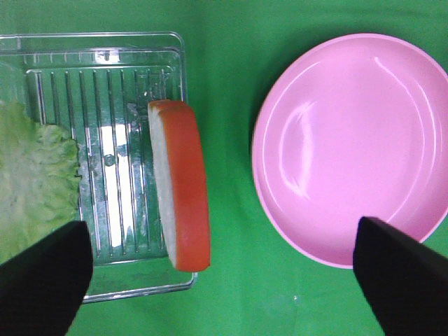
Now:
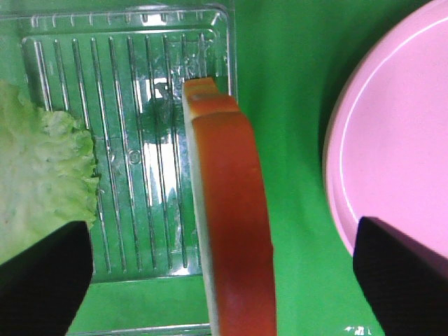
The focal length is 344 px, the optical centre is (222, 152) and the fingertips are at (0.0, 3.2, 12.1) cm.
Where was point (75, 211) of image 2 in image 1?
[60, 204]
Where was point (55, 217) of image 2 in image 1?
[44, 207]
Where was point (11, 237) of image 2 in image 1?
[13, 218]
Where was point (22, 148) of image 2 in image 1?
[23, 151]
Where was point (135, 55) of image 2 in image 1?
[112, 84]
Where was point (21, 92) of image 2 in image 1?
[25, 108]
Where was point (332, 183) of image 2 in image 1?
[257, 168]
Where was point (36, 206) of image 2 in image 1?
[31, 197]
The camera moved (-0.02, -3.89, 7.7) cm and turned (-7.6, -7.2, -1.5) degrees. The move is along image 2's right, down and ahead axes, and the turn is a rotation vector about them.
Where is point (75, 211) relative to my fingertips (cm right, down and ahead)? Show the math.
Same point in image 1: (60, 204)
Lens distortion: small
Without the rotation = (60, 204) rotated by (7.6, 7.2, 1.5) degrees = (111, 153)
Shift in y = 153 - 211 = -58 px
Pixels from centre = 153 - 152 = 1 px
Depth = (focal length * move down - pixels from centre * move ahead) / shift = (344 * (-3.89) - 1 * 7.7) / (-58) = (-1338.16 - 7.7) / (-58) = -1345.86 / (-58) = 23.2 cm
Right of the camera ≈ -9.8 cm
Down from the camera ≈ 4.0 cm
Offset = (right, down, depth) - fingertips = (-9.8, 4.0, 23.2) - (0.0, 3.2, 12.1) = (-9.8, 0.8, 11.1) cm
Would closing now pinch that exact spot? no
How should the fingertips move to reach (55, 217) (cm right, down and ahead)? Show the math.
Same point in image 1: (44, 207)
Lens distortion: small
Without the rotation = (44, 207) rotated by (7.6, 7.2, 1.5) degrees = (97, 155)
Shift in y = 155 - 217 = -62 px
Pixels from centre = 155 - 152 = 3 px
Depth = (focal length * move down - pixels from centre * move ahead) / shift = (344 * (-3.89) - 3 * 7.7) / (-62) = (-1338.16 - 23.1) / (-62) = -1361.26 / (-62) = 22.0 cm
Right of the camera = (x - centre x) * depth / focal length = (55 - 222) * 22.0 / 344 = -10.7 cm
Down from the camera = (y - centre y) * depth / focal length = (217 - 152) * 22.0 / 344 = 4.2 cm
Offset = (right, down, depth) - fingertips = (-10.7, 4.2, 22.0) - (0.0, 3.2, 12.1) = (-10.7, 1.0, 9.9) cm
Would closing now pinch that exact spot? no
